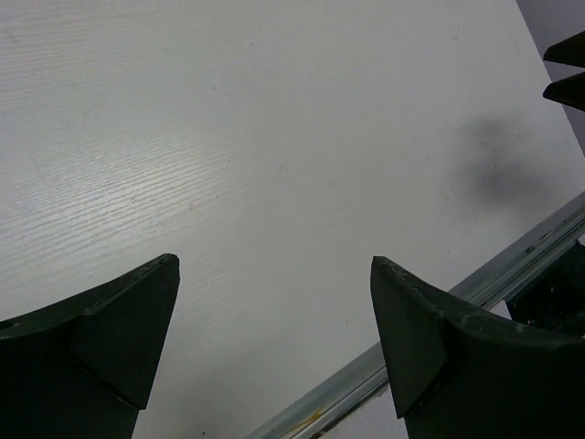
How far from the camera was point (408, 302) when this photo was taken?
0.337ft

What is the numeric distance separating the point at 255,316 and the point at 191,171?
14.5 cm

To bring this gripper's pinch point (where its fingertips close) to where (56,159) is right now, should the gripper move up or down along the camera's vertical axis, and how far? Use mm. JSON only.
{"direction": "up", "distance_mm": 68}

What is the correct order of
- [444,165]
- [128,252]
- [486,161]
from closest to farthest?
[128,252]
[444,165]
[486,161]

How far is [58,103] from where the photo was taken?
11.50 inches

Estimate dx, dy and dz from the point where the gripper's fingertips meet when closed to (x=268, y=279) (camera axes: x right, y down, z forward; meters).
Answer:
(-0.011, 0.036, 0.191)

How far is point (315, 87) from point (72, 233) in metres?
0.285

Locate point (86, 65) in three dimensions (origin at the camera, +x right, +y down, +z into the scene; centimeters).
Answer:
(-17.2, -13.6, 30.6)

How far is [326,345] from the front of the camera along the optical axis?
353 millimetres

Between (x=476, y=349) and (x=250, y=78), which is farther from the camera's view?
(x=250, y=78)

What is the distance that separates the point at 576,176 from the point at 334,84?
465 mm

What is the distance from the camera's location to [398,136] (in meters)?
0.439

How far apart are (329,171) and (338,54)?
149 mm

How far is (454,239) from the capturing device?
0.448 metres

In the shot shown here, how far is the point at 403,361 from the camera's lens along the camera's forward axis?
0.353 ft

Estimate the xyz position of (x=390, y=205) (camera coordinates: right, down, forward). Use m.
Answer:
(0.122, -0.020, 0.415)

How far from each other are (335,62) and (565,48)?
237 mm

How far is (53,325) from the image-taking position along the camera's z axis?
7.6cm

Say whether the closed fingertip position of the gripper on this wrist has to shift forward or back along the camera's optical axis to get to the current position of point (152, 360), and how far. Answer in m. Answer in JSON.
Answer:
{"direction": "back", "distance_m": 0.026}

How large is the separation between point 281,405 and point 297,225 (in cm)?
16.9

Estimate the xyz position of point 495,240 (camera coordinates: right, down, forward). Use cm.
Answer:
(28.2, 2.4, 47.8)

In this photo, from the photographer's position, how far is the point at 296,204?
36.6cm

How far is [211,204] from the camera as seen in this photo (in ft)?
1.084

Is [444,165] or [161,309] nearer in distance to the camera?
[161,309]

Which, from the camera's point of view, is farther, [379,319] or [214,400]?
[214,400]

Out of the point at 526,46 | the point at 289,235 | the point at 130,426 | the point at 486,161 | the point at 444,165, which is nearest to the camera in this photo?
the point at 130,426

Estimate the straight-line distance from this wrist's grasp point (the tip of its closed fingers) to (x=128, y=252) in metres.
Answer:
0.192
